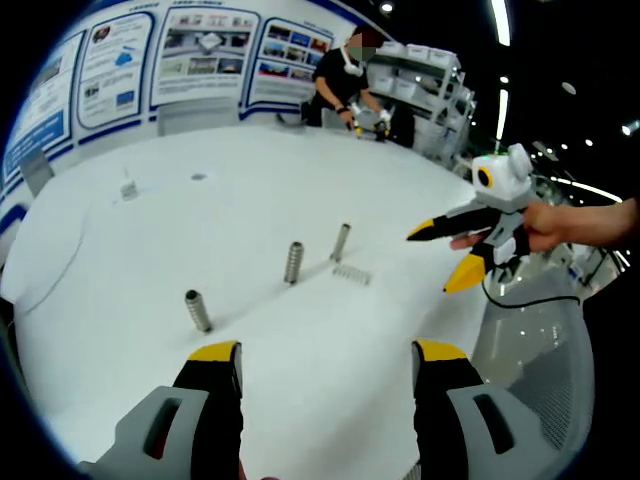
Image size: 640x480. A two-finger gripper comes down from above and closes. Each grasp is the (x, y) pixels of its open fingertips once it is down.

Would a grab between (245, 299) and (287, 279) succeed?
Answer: No

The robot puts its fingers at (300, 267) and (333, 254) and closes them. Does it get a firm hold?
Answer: No

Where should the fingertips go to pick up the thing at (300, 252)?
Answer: [[286, 255], [300, 275]]

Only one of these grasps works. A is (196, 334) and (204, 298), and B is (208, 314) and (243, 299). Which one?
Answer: A

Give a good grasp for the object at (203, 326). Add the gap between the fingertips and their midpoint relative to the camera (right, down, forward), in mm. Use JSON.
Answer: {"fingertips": [[182, 322], [217, 307]], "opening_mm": 38, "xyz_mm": [-110, 63, 160]}

